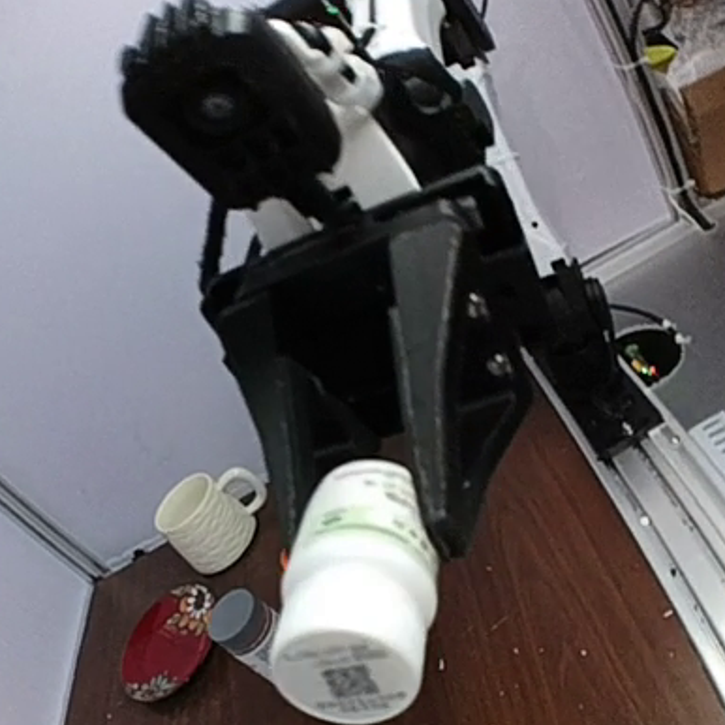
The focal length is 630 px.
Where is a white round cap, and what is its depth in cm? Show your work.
Location: (346, 656)
Edge pixels: (277, 630), (423, 655)
Size in pixels = √((423 − 277)² + (655 − 630)²) = 148 px
True size ≈ 2.4 cm
Depth = focal length × true size ÷ size in pixels = 630 × 2.4 ÷ 148 = 10.2 cm
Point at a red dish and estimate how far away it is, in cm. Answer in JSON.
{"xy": [168, 650], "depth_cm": 69.3}
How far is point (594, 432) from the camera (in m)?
0.554
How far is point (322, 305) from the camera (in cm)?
17.5
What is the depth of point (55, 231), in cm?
66.9
